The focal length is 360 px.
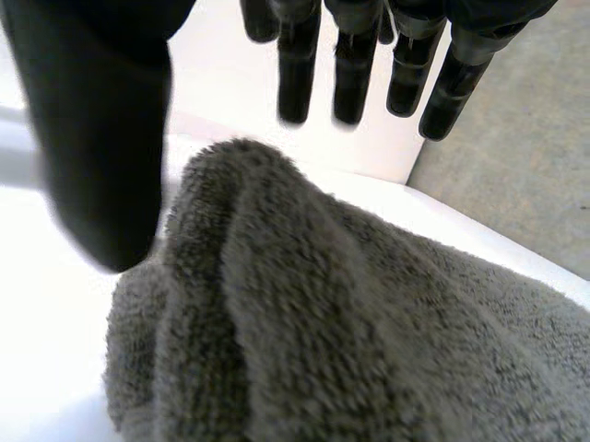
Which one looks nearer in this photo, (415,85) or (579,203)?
(415,85)

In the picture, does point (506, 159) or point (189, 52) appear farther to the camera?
point (506, 159)

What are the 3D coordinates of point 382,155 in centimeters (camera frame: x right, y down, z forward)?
(20.1, -14.0, 81.0)

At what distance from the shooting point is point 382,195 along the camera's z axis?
0.645 m

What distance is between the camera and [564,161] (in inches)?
23.81

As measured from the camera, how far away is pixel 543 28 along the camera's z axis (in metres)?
0.659

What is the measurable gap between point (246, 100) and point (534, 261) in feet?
1.728

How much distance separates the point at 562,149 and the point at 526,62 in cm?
19.2

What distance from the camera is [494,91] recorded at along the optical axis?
727 millimetres

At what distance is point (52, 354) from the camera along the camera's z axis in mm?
145

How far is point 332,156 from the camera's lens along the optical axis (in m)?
0.742

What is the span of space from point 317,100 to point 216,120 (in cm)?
19.5

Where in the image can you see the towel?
(332,322)

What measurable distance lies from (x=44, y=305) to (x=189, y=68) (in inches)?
17.70

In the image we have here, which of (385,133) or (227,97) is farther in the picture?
(385,133)

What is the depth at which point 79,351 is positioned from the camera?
0.151 metres

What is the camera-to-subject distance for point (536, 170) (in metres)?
0.642

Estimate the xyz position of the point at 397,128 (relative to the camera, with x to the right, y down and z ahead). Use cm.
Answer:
(23.3, -19.7, 79.8)
